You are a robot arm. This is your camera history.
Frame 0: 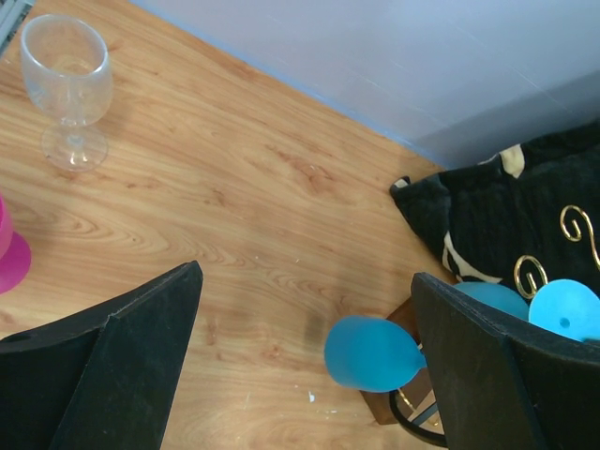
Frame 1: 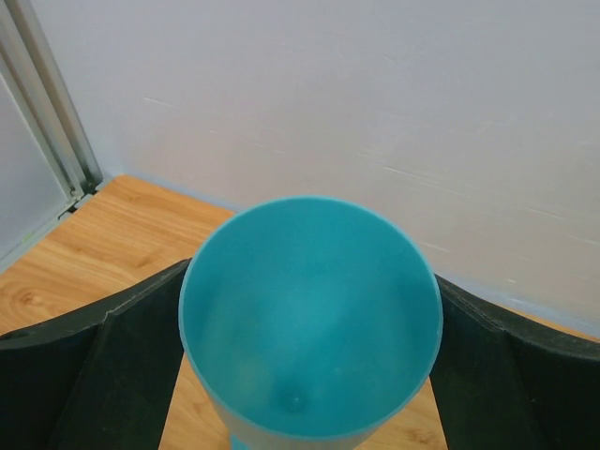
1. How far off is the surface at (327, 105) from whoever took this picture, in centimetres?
The camera is 25.6 centimeters from the surface at (327, 105).
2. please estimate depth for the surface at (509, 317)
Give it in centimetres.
The depth is 9.3 centimeters.
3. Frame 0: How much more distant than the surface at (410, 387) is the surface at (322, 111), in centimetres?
The surface at (322, 111) sits 9.1 centimeters further back.
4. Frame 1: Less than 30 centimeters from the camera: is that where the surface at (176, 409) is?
yes
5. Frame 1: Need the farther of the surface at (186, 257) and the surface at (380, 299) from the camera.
That's the surface at (186, 257).
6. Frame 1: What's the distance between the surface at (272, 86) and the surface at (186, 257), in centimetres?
It's about 16.2 centimeters.
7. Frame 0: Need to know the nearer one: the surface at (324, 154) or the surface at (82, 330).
the surface at (82, 330)
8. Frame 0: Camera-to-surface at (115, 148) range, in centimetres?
Estimated at 46.1 centimeters.
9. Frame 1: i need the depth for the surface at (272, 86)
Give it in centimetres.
Roughly 26.1 centimeters from the viewpoint.
